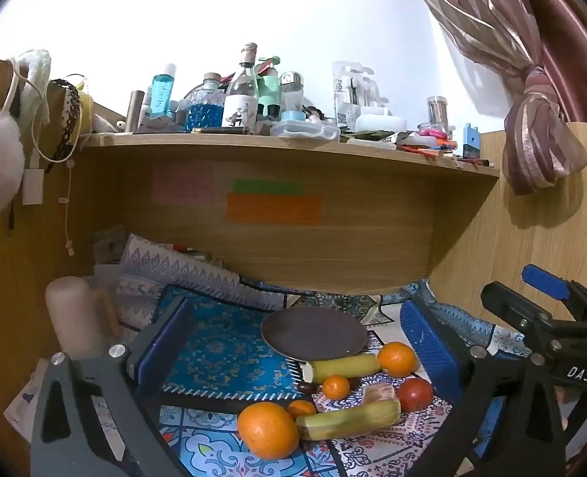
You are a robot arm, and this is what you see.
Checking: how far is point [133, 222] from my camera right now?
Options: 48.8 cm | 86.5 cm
48.8 cm
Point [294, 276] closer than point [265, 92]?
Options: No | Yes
No
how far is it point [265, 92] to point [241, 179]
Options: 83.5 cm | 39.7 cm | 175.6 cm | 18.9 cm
18.9 cm
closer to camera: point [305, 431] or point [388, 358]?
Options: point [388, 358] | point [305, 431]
point [305, 431]
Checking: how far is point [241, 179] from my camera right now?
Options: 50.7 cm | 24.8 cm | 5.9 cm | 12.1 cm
50.7 cm
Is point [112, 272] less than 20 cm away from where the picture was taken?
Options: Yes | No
No
